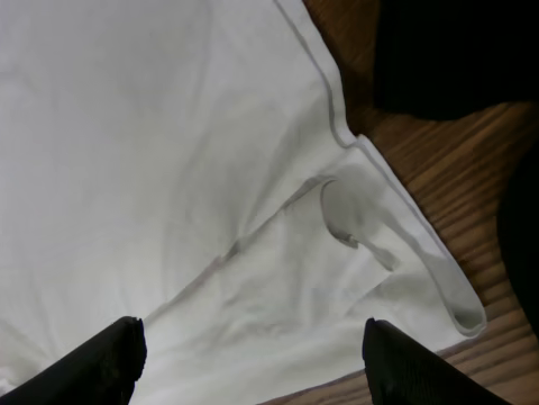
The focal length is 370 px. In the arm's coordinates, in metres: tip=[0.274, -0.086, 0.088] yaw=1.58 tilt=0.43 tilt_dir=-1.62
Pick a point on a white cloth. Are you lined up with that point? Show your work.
White cloth: pixel (143, 174)
Spot straight below the gripper: (340, 200)
Offset right in the image ≈ -0.124 m
Offset up in the image ≈ -0.006 m (measured parallel to the ground, though from here the point appears above the landing spot)
Image right, in the arm's axes = (cos(yaw), sin(yaw)) = (cos(1.58), sin(1.58)) = (-0.009, 1.000)
Image up, in the arm's axes = (-sin(yaw), cos(yaw)) = (-1.000, -0.009)
Move = offset right * image right + offset up * image up = -0.124 * (-0.009, 1.000) + (-0.006) * (-1.000, -0.009) = (0.007, -0.124) m
Target = tip + move = (0.274, -0.086) + (0.007, -0.124) = (0.281, -0.210) m
Distance to move = sqrt(0.007^2 + (-0.124)^2) = 0.124 m
Lined up (within 0.02 m)? 0.124 >= 0.02, so no
